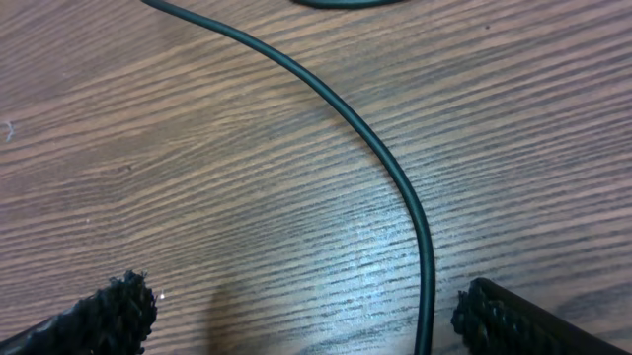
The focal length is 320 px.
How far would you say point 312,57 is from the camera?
0.16 metres

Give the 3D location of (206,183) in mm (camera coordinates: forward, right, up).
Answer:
(146, -48, -4)

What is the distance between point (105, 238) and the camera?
5.94 inches

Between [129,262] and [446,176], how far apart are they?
13.8 centimetres

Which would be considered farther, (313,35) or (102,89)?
(102,89)

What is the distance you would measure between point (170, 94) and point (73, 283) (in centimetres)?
10.5

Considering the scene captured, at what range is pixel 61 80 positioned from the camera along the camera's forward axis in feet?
0.70

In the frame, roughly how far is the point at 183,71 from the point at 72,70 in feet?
0.32

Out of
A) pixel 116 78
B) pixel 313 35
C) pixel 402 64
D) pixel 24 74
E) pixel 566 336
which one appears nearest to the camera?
pixel 566 336

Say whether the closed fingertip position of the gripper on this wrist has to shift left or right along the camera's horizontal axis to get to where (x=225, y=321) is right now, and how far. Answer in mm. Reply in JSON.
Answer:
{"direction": "left", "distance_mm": 32}

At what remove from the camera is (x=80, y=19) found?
0.24 metres

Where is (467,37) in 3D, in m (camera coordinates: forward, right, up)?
(0.135, 0.066, 0.059)

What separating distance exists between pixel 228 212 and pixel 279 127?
1.73 inches

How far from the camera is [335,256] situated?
0.382 feet

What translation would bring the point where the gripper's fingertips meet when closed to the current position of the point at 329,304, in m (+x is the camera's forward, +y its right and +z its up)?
(0.016, 0.006, -0.010)

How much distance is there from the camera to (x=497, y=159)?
11.3 cm

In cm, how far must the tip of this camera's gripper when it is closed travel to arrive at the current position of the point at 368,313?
2.4

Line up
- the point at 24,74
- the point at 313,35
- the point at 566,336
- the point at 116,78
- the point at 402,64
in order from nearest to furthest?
1. the point at 566,336
2. the point at 402,64
3. the point at 313,35
4. the point at 116,78
5. the point at 24,74

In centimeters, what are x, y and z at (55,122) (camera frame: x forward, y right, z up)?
(19.8, -16.0, 3.3)

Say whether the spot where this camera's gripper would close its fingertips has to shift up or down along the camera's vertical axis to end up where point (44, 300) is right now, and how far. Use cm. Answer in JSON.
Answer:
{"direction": "down", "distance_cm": 2.3}

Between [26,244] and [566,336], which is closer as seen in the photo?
[566,336]

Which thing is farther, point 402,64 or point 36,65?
point 36,65

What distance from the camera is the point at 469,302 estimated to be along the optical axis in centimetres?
9.4

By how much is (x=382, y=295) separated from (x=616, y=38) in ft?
0.41

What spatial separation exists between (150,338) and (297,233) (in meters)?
0.07

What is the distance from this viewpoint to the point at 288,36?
167 millimetres

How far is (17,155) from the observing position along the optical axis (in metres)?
0.20
